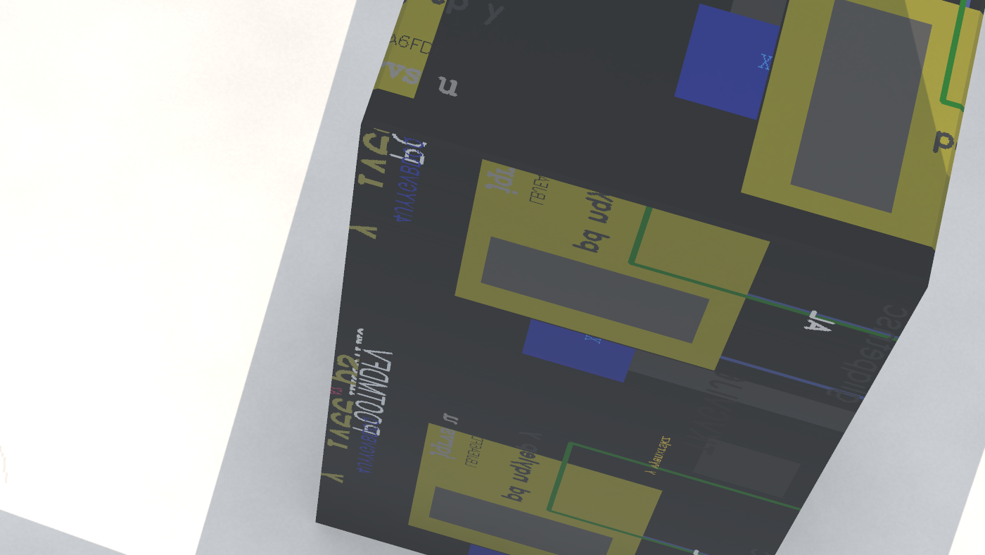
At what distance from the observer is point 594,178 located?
1.249 feet

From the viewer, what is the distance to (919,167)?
388mm

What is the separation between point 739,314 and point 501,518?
0.113 m

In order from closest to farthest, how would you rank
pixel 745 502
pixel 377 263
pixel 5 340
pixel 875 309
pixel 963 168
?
pixel 875 309, pixel 377 263, pixel 745 502, pixel 5 340, pixel 963 168

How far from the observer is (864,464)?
1.799 ft

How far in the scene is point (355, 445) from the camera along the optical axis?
1.597ft

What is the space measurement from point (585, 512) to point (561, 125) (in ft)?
0.404

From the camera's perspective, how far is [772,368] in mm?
414

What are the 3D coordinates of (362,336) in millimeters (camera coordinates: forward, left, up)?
(445, 24, -11)

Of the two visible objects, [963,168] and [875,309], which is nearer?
[875,309]

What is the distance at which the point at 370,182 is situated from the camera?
39.6 cm

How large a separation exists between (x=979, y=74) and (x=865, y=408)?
98 mm

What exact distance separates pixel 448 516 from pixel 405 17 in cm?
14.6

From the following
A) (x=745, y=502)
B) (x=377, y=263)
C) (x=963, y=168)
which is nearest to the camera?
(x=377, y=263)

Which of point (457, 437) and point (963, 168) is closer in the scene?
point (457, 437)

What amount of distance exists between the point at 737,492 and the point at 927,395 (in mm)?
113

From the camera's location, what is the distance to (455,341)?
0.437m

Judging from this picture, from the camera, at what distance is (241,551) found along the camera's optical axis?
0.523 m

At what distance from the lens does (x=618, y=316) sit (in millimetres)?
413

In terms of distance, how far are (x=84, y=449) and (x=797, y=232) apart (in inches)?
8.14

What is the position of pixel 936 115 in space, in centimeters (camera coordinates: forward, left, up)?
(39.3, -7.1, 2.6)

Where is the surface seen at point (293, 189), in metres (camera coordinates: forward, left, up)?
(0.565, 0.046, 0.020)
